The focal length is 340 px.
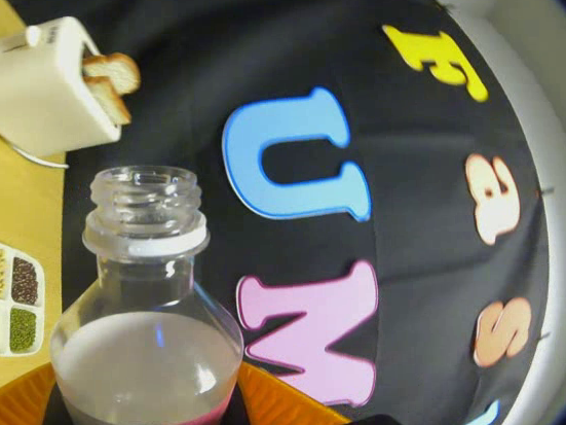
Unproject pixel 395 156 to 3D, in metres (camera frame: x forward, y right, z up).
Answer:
(0.762, 0.278, 0.144)

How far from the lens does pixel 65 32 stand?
0.901 feet

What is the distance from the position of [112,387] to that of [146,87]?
0.77m

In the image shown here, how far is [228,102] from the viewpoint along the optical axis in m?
0.71

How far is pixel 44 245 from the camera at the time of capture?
1.403 feet

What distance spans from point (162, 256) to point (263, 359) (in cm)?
58.9

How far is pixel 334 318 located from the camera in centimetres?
63.4

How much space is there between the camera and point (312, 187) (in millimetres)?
693

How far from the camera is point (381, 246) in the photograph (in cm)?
69.5

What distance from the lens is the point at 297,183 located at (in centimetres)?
68.8

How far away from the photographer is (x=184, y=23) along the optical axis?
757 millimetres

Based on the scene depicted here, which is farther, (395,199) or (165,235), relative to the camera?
(395,199)

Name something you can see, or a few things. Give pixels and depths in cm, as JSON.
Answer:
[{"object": "white toaster", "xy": [37, 86], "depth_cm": 27.2}]

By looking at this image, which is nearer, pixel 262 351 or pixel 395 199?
pixel 262 351

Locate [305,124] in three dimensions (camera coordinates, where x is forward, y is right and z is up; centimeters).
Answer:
(73.1, 6.1, 22.0)

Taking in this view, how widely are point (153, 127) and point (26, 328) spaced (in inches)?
20.71

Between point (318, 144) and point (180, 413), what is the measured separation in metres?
0.69

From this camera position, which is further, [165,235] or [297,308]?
[297,308]
